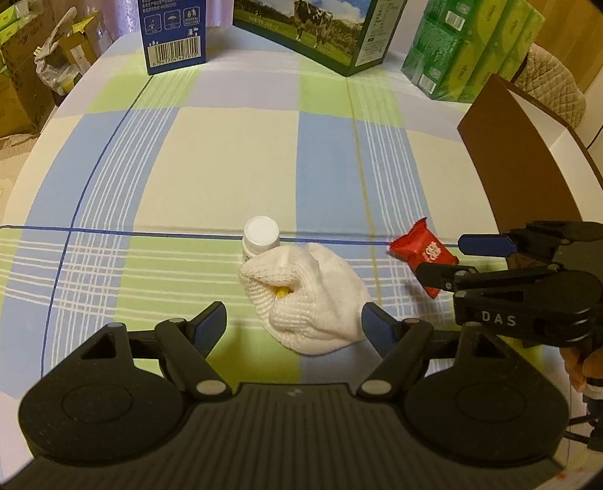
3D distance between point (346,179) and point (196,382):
253 mm
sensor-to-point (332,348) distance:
189 mm
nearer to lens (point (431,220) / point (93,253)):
point (93,253)
